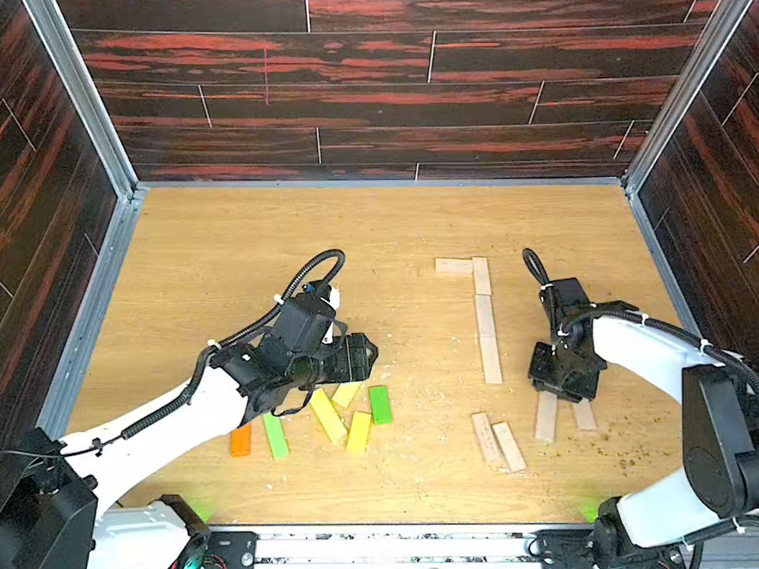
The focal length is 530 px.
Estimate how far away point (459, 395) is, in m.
0.902
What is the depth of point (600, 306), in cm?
69.8
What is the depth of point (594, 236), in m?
1.134
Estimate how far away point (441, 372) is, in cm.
93.5
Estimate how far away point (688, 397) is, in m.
0.486
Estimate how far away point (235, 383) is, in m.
0.574
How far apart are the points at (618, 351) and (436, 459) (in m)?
0.336
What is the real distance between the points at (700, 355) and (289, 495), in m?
0.598
